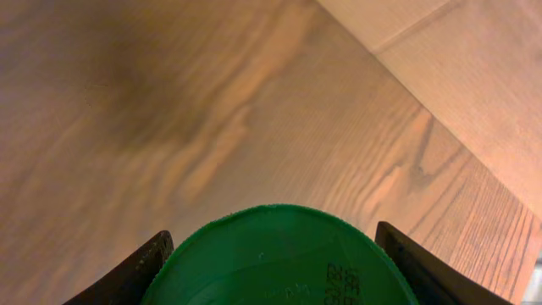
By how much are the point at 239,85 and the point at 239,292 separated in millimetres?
249

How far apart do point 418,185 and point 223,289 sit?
0.35 meters

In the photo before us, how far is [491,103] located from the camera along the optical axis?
1.016 feet

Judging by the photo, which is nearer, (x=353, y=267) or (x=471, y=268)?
(x=353, y=267)

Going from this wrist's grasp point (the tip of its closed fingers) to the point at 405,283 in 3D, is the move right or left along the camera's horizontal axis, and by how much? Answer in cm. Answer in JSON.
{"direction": "right", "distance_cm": 3.2}

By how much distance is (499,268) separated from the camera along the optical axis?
0.38m

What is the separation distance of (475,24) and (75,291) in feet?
1.42

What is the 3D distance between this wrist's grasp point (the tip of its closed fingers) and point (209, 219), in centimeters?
18.6

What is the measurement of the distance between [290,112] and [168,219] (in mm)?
168

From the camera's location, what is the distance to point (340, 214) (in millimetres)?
311

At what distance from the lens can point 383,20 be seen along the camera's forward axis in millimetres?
307

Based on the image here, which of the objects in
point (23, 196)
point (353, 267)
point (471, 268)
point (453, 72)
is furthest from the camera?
point (471, 268)

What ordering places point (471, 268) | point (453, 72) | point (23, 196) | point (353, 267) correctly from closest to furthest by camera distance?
point (353, 267) → point (23, 196) → point (453, 72) → point (471, 268)

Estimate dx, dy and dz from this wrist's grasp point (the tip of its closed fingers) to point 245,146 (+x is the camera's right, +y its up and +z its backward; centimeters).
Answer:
(-2.4, 3.9, -19.2)

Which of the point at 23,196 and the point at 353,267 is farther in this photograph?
the point at 23,196

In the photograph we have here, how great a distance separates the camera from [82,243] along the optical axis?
23.5 cm

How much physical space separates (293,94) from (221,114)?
85mm

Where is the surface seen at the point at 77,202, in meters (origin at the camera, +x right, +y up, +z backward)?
(-0.167, -0.045, -0.237)

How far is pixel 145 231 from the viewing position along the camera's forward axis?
0.25 metres

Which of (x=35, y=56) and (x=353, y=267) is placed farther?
(x=35, y=56)

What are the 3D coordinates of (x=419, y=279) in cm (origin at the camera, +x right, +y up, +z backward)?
(3.4, -2.9, -6.2)

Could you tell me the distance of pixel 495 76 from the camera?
11.21 inches

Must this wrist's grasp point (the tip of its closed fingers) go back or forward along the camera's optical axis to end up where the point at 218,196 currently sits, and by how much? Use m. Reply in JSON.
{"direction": "forward", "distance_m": 0.179}

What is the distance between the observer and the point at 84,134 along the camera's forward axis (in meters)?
0.24

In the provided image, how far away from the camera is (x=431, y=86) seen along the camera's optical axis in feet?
1.10

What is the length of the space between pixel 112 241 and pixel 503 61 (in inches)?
16.13

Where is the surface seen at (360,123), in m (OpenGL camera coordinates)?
(0.111, 0.034, -0.332)
